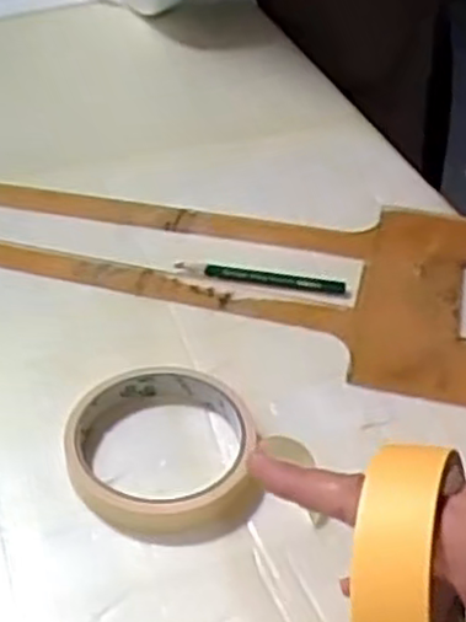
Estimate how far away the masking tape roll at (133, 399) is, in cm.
42.3
